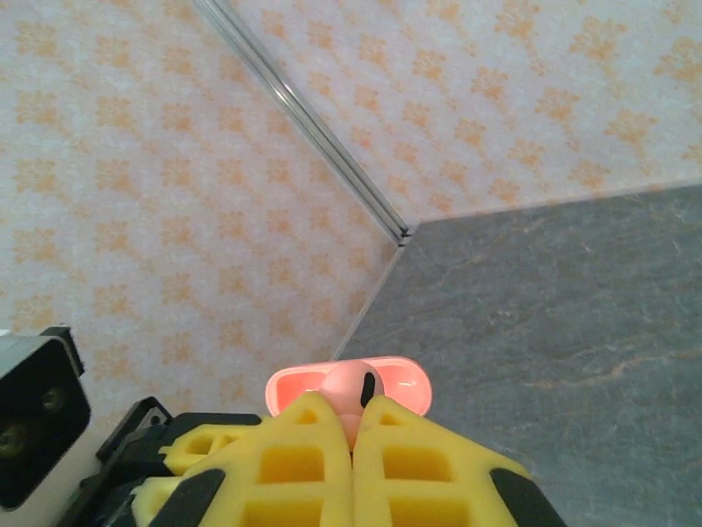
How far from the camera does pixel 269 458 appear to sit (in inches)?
2.75

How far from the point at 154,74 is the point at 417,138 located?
1.466ft

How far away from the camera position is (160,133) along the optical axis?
68.7 centimetres

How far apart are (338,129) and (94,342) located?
0.559m

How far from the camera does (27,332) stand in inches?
22.53

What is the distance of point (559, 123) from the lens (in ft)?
1.937

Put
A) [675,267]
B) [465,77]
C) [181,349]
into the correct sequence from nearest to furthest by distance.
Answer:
[675,267] < [465,77] < [181,349]

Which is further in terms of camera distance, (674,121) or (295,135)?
(295,135)

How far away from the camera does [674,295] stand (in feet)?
1.510

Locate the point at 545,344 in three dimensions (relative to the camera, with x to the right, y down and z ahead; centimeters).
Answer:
(23.2, 10.3, 52.0)

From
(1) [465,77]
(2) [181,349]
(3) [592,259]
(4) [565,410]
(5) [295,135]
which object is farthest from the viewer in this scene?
(5) [295,135]

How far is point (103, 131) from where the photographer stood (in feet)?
2.089

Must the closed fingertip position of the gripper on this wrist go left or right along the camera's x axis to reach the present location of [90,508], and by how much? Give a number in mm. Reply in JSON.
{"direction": "left", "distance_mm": 97}

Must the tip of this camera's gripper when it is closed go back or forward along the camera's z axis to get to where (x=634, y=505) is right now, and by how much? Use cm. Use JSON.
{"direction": "forward", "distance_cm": 26.7}

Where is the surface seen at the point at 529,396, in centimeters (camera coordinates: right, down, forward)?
(19.9, 15.7, 48.8)

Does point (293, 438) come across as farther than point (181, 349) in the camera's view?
No

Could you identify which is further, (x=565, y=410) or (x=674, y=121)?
(x=674, y=121)

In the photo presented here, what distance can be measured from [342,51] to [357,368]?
694mm

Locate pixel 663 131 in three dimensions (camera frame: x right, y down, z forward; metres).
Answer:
(0.381, -0.159, 0.526)

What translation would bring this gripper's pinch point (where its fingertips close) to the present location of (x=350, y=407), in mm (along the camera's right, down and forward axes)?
(-1, -4, -3)

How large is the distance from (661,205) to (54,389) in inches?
25.77

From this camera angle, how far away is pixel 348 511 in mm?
55

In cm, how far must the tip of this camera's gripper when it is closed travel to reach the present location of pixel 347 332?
73.5

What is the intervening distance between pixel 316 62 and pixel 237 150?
8.17 inches

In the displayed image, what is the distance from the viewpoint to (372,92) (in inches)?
28.66

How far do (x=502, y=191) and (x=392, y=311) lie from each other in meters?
0.284

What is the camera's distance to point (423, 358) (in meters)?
0.637
